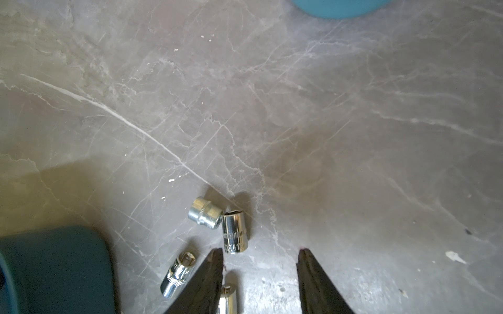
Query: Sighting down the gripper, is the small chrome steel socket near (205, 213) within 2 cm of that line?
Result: Nope
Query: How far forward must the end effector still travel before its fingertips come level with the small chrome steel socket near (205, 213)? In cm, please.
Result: 4.0 cm
